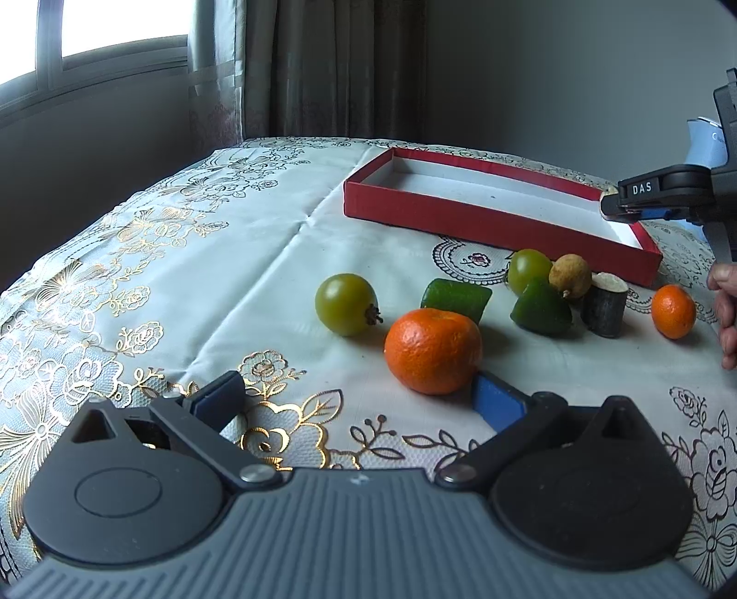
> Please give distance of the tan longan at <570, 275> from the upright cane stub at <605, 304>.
About 3.5 centimeters.
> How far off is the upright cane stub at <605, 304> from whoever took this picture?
About 18.2 centimeters.
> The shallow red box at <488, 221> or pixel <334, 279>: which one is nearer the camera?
Pixel <334, 279>.
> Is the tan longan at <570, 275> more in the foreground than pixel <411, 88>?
Yes.
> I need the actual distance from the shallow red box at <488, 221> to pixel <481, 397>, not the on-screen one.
About 18.1 centimeters.
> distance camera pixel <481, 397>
About 12.8 centimeters.
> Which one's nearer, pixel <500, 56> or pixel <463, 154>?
Pixel <463, 154>.
